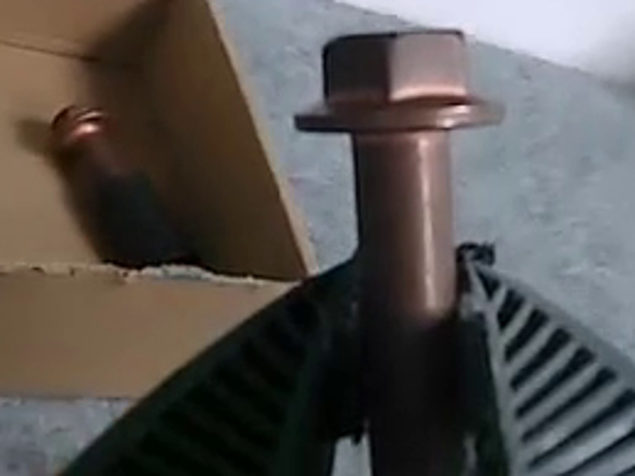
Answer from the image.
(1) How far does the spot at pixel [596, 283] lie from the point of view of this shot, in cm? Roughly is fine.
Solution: ~47 cm
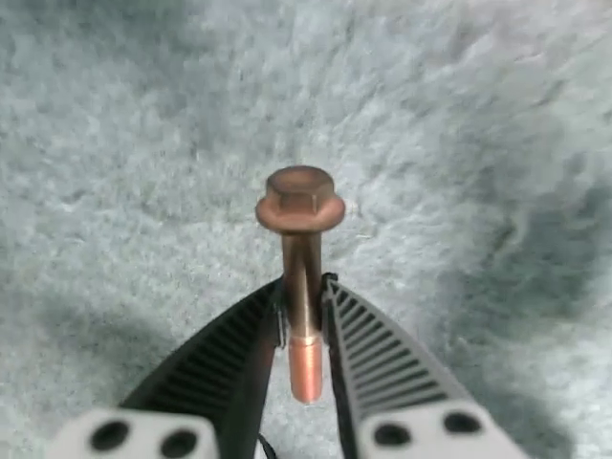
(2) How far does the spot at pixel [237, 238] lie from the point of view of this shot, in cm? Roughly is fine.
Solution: ~22 cm
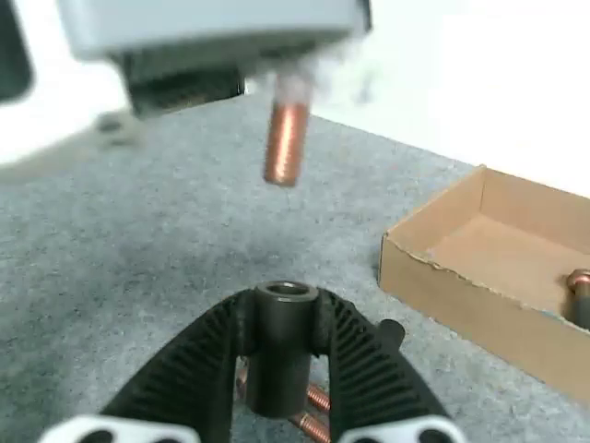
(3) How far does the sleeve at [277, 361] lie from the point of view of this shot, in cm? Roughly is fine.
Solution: ~11 cm
